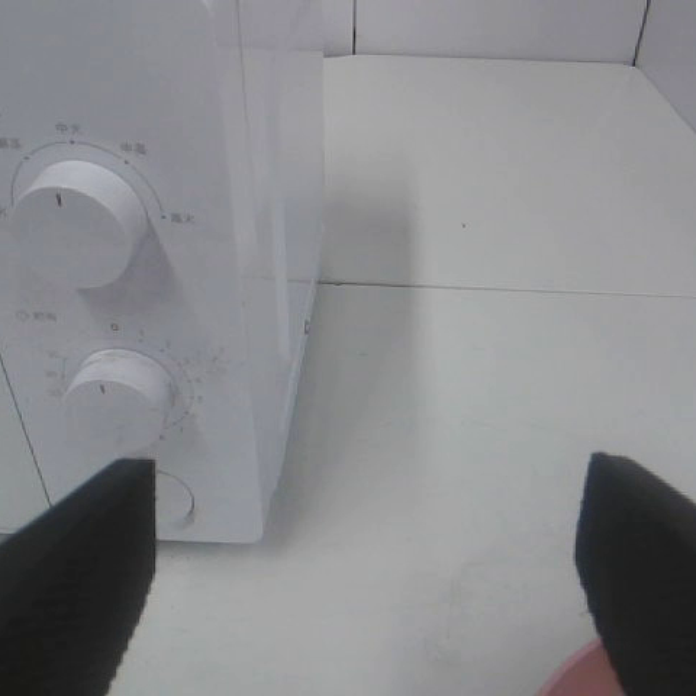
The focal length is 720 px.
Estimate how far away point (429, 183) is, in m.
0.701
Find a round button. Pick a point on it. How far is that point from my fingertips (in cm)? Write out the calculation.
Where the fingertips would meet: at (369, 510), depth ~ 12.0 cm
Round button: at (80, 221), depth ~ 22.1 cm
Forward = object depth - fingertip depth = 22.1 - 12.0 = 10.1 cm
Right of the fingertips ~ -8.7 cm
Down from the fingertips ~ -6.2 cm
Total distance = sqrt(forward**2 + right**2 + down**2) = sqrt(10.1**2 + (-8.7)**2 + (-6.2)**2) = 14.7 cm
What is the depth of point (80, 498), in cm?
10.0
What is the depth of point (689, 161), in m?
0.771
